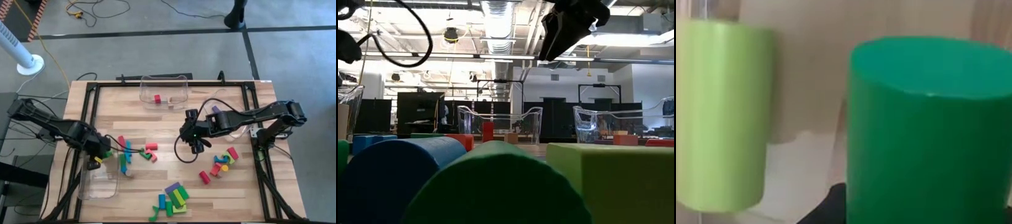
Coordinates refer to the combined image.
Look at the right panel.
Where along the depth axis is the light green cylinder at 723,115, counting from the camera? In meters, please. About 0.124 meters
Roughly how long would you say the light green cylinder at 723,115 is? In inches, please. About 2.4 inches
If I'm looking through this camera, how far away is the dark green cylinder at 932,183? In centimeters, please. About 6.2 centimeters
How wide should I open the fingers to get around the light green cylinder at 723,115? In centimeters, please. About 2.9 centimeters
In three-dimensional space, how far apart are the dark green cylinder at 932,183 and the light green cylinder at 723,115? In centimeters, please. About 8.4 centimeters
